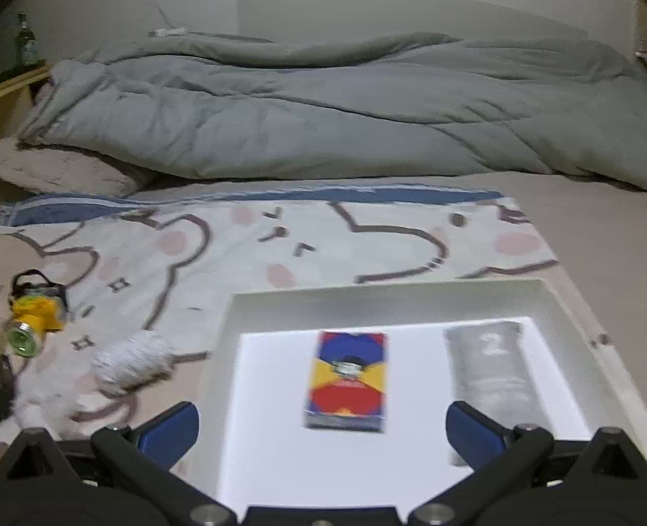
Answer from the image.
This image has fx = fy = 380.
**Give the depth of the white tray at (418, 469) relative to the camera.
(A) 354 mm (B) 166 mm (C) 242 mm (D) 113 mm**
C

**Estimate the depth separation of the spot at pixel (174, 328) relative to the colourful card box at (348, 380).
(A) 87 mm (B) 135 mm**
A

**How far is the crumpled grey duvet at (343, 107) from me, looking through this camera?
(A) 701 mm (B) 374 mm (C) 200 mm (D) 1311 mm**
A

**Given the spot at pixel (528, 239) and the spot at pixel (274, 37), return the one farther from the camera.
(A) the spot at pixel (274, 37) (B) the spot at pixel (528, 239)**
A

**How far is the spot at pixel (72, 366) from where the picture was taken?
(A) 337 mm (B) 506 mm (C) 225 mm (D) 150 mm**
A

